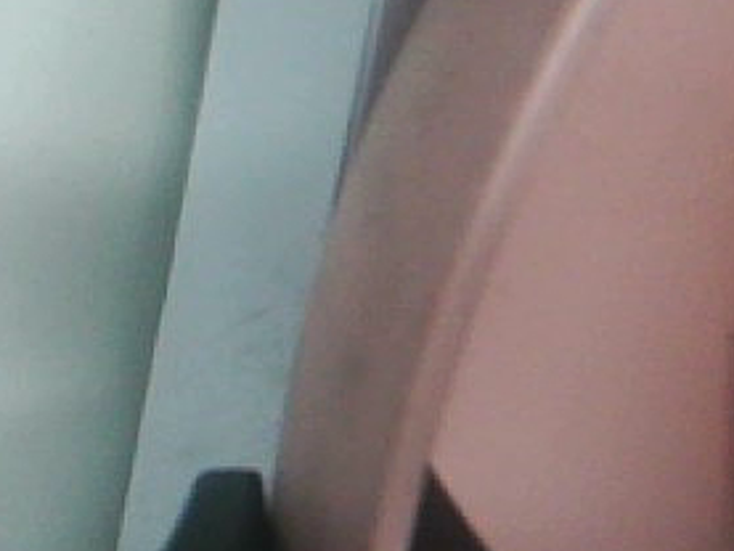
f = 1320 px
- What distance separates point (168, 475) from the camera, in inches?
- 6.2in
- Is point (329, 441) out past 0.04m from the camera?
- yes
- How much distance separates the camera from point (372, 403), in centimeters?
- 9.3cm
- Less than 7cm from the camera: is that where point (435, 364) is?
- no
